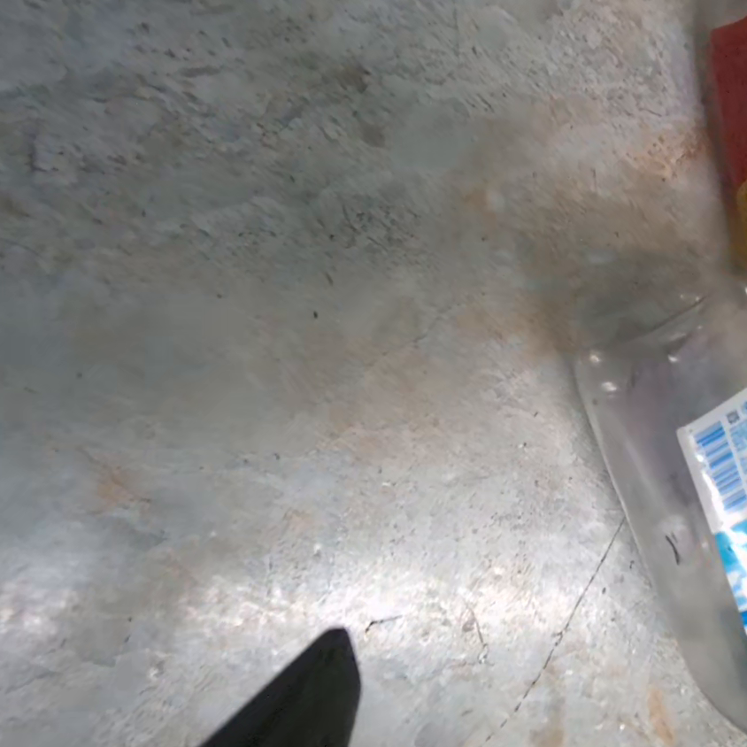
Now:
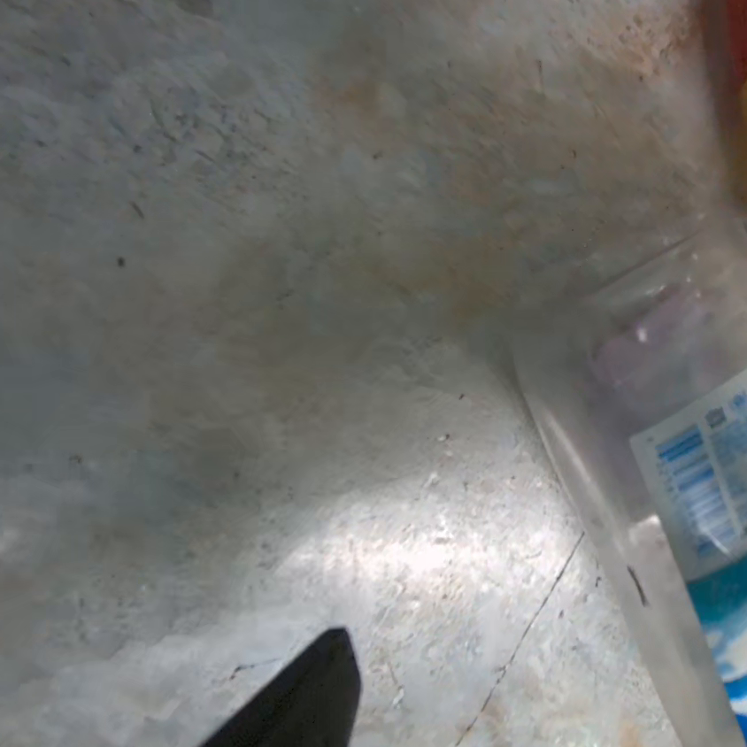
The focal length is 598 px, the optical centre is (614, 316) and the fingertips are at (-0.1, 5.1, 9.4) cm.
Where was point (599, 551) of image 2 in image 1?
[638, 533]
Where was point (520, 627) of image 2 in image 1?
[574, 599]
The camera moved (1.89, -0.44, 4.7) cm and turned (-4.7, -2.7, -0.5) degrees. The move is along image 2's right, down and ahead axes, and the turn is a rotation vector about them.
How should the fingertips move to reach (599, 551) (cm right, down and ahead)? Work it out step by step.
Same point in image 1: (638, 533)
Lens distortion: small
Corrected for the turn = (638, 533) rotated by (4.7, 2.7, 0.5) degrees = (664, 480)
Parallax in y = 480 - 551 = -71 px
Pixels from centre = 480 - 316 = 164 px
Depth = (focal length * move down - pixels from centre * move ahead) / parallax = (598 * (-0.44) - 164 * 4.7) / (-71) = (-263.12 - 770.8) / (-71) = -1033.92 / (-71) = 14.6 cm
Right of the camera ~ -0.4 cm
Down from the camera ~ 5.3 cm
From the fingertips = (right, down, depth) - fingertips = (-0.4, 5.3, 14.6) - (-0.1, 5.1, 9.4) = (-0.3, 0.2, 5.2) cm
Between the fingers? no
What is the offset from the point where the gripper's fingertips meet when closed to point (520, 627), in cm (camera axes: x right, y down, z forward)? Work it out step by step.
Same point in image 1: (574, 599)
Lens distortion: small
Corrected for the turn = (574, 599) rotated by (4.7, 2.7, 0.5) degrees = (601, 540)
Parallax in y = 540 - 627 = -87 px
Pixels from centre = 540 - 316 = 224 px
Depth = (focal length * move down - pixels from centre * move ahead) / parallax = (598 * (-0.44) - 224 * 4.7) / (-87) = (-263.12 - 1052.8) / (-87) = -1315.92 / (-87) = 15.1 cm
Right of the camera ~ -2.4 cm
Down from the camera ~ 7.3 cm
From the fingertips = (right, down, depth) - fingertips = (-2.4, 7.3, 15.1) - (-0.1, 5.1, 9.4) = (-2.3, 2.2, 5.7) cm
Between the fingers? no
